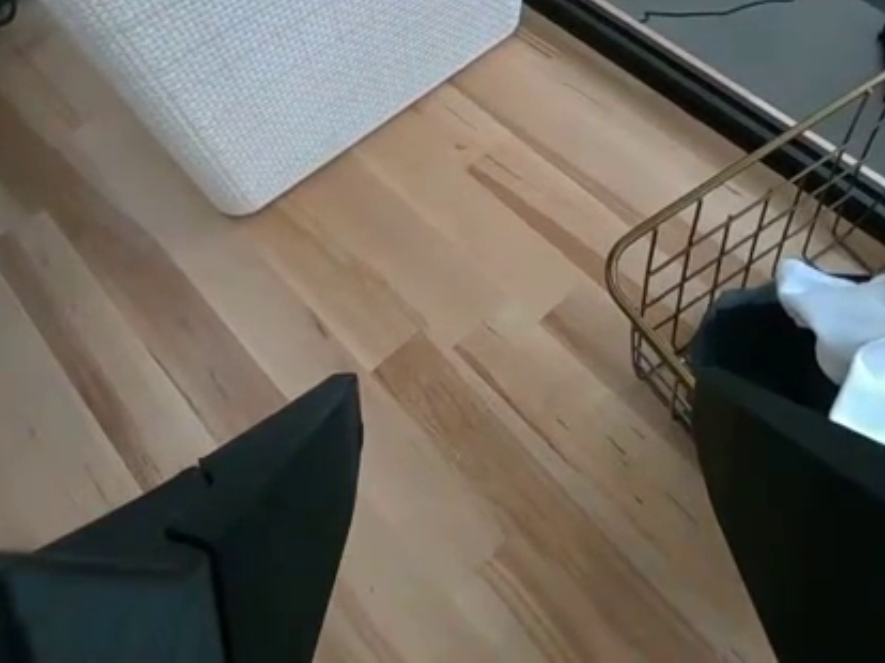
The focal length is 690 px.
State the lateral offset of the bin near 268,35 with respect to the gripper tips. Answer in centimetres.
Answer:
left: 11.5
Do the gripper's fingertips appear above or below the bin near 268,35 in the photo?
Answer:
below
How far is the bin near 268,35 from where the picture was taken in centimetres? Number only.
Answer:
35.0
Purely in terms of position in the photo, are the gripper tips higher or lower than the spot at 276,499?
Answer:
higher
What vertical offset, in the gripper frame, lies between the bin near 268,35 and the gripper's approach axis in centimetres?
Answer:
up: 4.8
